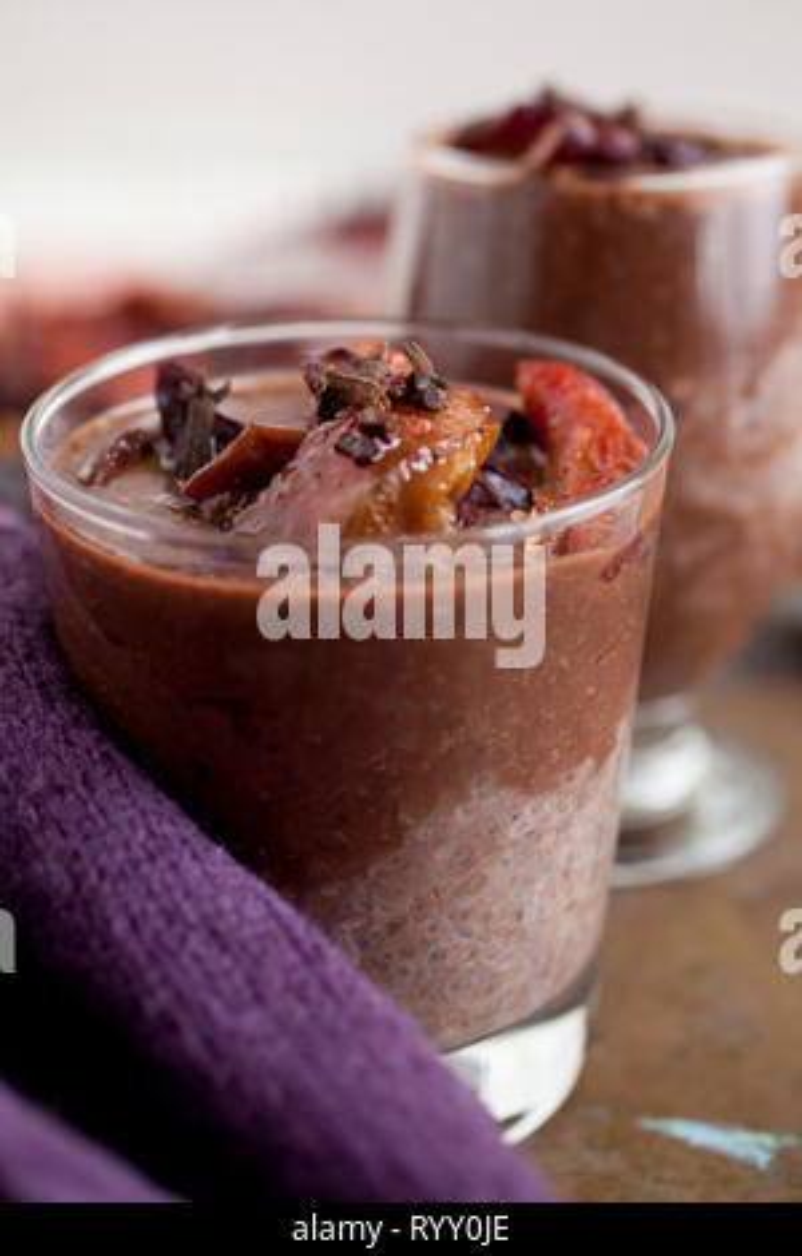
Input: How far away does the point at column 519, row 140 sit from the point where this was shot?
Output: approx. 42cm
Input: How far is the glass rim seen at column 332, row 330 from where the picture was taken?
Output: approx. 38cm
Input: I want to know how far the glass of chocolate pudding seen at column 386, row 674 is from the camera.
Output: approx. 32cm
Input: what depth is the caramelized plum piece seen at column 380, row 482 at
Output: approx. 31cm
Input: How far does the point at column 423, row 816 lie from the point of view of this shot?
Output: approx. 33cm
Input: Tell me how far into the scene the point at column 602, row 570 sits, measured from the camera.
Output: approx. 33cm
